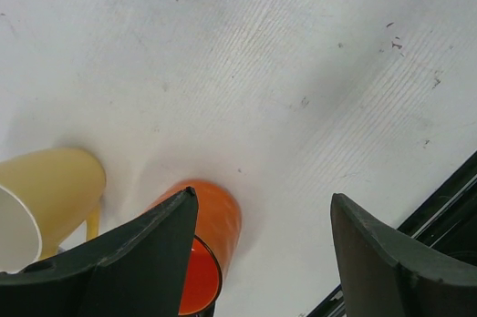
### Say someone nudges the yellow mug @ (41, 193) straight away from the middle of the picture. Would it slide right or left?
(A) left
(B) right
(A) left

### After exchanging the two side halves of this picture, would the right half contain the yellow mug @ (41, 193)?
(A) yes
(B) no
(A) yes

